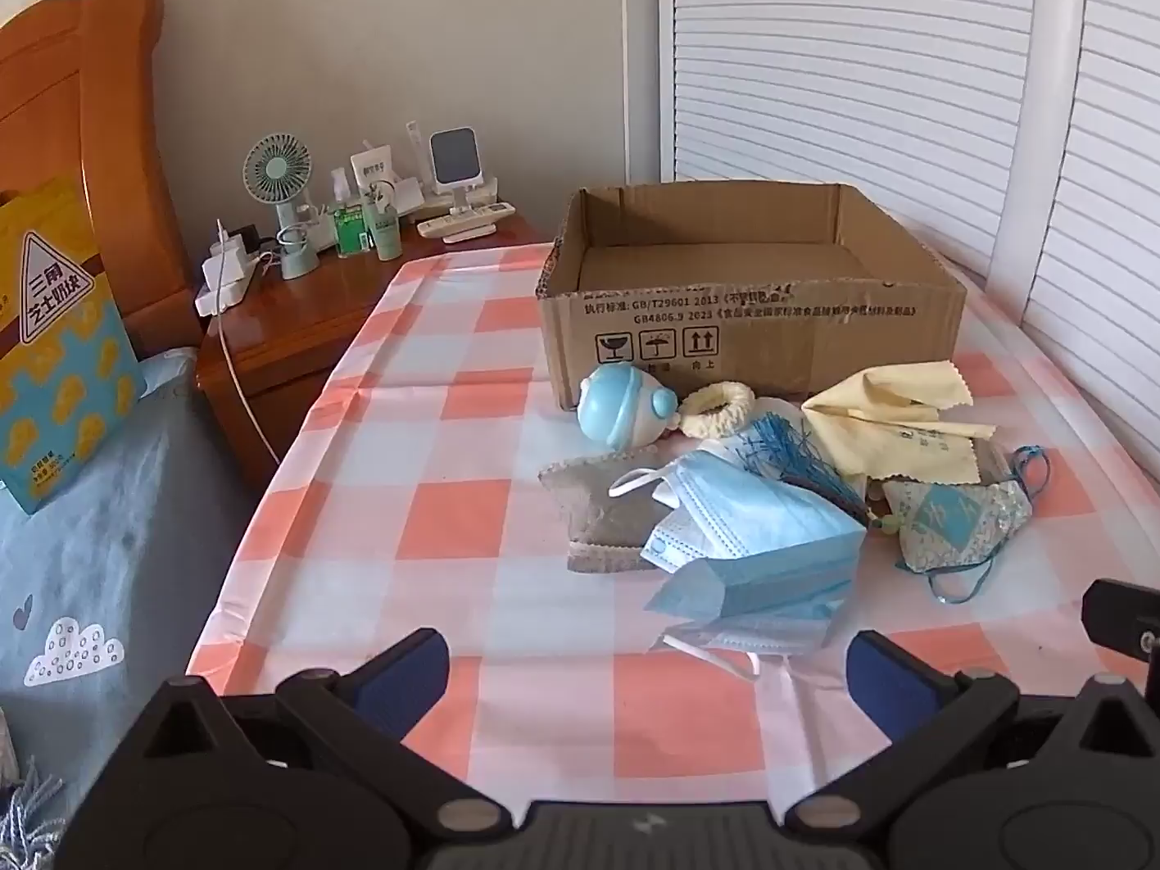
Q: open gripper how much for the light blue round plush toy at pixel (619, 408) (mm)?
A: About 49 mm.
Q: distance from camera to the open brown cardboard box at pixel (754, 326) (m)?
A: About 0.323 m.
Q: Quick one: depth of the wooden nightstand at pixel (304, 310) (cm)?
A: About 62.3 cm.
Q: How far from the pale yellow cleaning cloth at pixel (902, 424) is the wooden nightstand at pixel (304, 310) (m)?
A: About 0.653 m.
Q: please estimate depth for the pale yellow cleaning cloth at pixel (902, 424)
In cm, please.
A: About 31.9 cm.
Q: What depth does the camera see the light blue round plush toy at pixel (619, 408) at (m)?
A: About 0.304 m.
